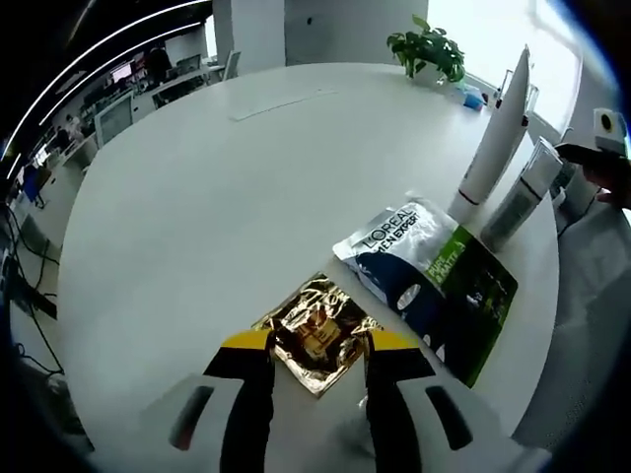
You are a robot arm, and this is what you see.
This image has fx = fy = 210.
From where the camera stands, is the round white worktop at 217,197 or the crumpled gold foil sachet at 315,333 closer?
Answer:
The crumpled gold foil sachet
From the crumpled gold foil sachet at 315,333, how far is the spot at pixel 257,84?
Answer:
About 70.9 centimetres
Estimate how far from the lens the spot at pixel 298,238 is.
Answer:
About 17.0 centimetres
Along the viewing direction, how far away is the spot at pixel 444,81?
Answer:
About 65.4 centimetres
How far back from the lens is the spot at pixel 257,84?
Answer:
About 52.1 centimetres
Depth of the spot at pixel 440,251 from the viewer?
Answer:
About 15.5 centimetres
